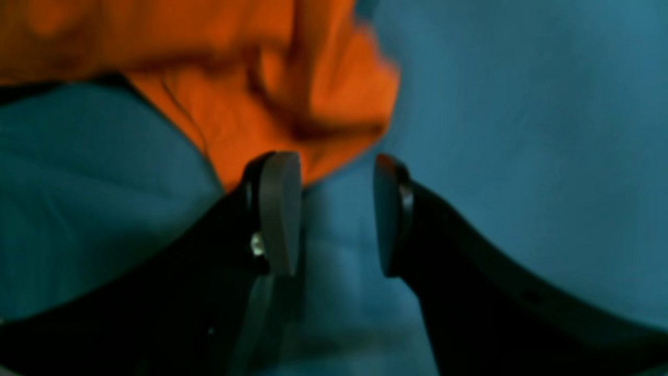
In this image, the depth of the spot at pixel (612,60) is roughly fourteen centimetres.
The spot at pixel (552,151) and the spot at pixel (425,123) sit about six centimetres from each other.
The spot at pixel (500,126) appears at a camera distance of fifteen centimetres.
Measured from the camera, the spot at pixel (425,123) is sixteen centimetres away.
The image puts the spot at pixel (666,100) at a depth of thirteen centimetres.
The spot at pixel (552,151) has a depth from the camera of fourteen centimetres.
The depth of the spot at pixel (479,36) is fifteen centimetres.
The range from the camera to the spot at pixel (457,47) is sixteen centimetres.
